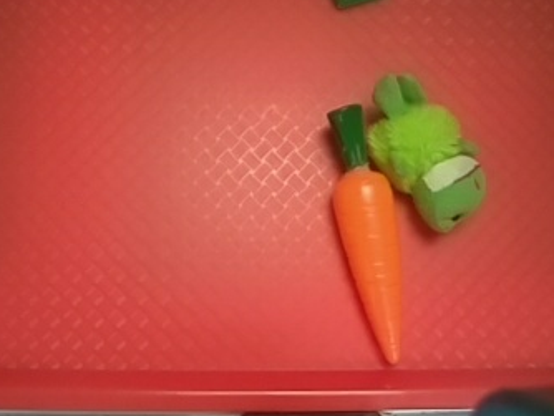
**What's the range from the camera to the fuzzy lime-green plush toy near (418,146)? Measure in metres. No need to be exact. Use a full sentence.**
The camera is separated from the fuzzy lime-green plush toy near (418,146) by 0.26 metres.

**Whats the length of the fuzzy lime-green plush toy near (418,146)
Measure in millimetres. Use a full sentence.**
Judging from the image, the fuzzy lime-green plush toy near (418,146) is about 75 millimetres long.

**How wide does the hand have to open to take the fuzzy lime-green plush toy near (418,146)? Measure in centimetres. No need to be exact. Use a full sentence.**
The estimated width of the fuzzy lime-green plush toy near (418,146) is 4 centimetres.

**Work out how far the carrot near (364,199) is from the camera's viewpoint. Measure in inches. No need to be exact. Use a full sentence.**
Looking through the camera, the carrot near (364,199) is about 10 inches away.

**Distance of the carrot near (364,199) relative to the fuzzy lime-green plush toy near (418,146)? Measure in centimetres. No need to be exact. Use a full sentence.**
The 3D distance between the fuzzy lime-green plush toy near (418,146) and the carrot near (364,199) comes to 4 centimetres.

